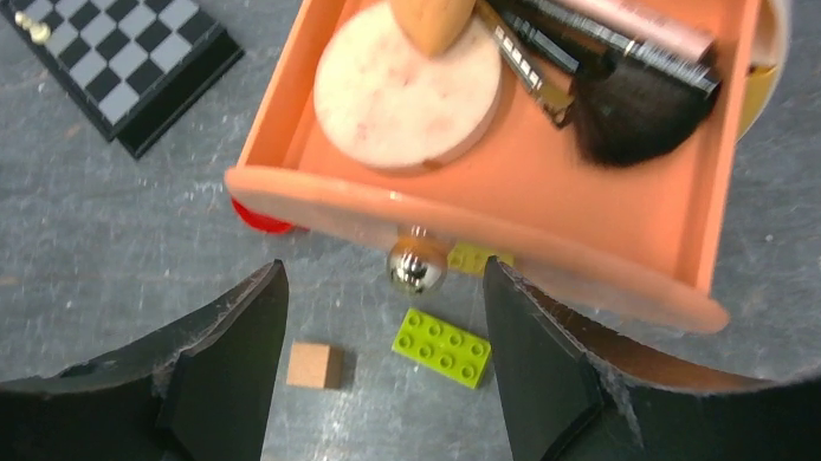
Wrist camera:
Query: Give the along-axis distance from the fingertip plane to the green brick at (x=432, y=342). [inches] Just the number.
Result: 2.9
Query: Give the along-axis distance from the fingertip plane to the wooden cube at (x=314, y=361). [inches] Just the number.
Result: 2.6
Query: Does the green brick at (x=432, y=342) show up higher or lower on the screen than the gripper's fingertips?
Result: lower
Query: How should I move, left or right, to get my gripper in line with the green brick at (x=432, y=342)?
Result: right
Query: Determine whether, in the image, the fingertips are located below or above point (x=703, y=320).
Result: above
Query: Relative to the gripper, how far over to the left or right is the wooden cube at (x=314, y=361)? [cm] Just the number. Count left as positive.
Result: 5.2
